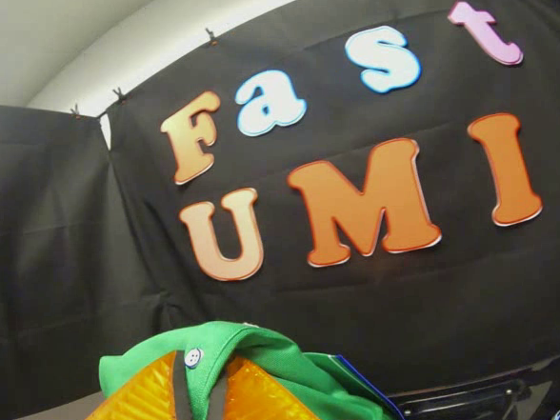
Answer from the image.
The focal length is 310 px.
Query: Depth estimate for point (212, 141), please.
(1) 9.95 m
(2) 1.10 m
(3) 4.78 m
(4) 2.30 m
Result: (2) 1.10 m
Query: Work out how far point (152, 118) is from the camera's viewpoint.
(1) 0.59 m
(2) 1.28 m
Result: (2) 1.28 m
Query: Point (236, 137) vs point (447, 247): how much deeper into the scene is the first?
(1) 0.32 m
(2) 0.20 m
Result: (1) 0.32 m
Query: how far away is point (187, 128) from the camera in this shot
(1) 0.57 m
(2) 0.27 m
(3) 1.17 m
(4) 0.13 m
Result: (3) 1.17 m
